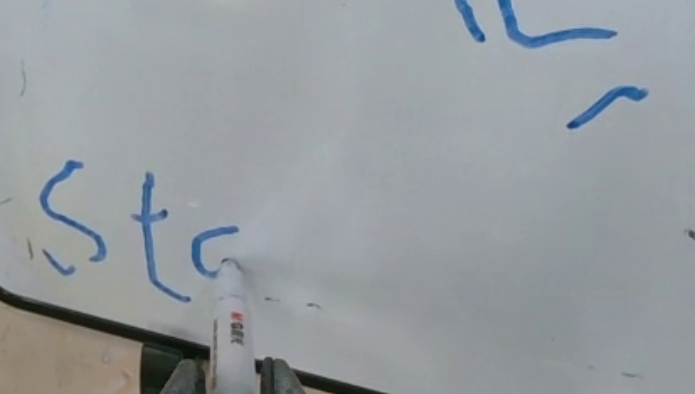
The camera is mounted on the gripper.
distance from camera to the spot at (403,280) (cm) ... 22
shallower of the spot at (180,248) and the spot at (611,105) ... spot at (611,105)
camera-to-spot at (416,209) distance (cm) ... 21
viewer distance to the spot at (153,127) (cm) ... 21
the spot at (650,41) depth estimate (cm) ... 18
